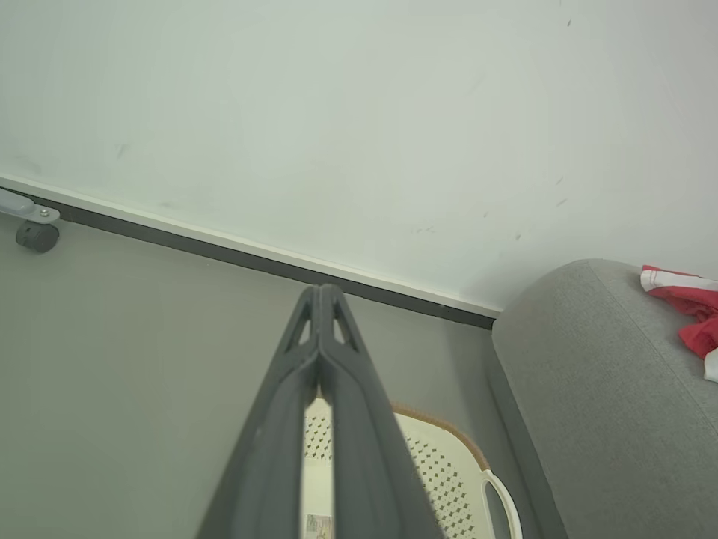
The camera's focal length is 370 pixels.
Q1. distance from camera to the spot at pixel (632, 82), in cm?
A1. Its depth is about 60.7 cm.

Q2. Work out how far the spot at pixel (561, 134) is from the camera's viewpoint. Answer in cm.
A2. 65.4 cm, roughly.

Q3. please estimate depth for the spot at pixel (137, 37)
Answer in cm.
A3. Approximately 52.1 cm.

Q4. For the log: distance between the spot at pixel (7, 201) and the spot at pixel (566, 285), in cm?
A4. Estimated: 99.1 cm.

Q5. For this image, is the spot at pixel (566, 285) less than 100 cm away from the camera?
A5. yes

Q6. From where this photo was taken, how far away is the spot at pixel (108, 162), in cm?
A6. About 63.3 cm.

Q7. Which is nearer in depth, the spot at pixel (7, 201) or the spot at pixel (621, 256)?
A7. The spot at pixel (7, 201), by the look of it.

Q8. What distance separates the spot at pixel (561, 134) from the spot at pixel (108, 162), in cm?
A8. Straight line: 80.4 cm.

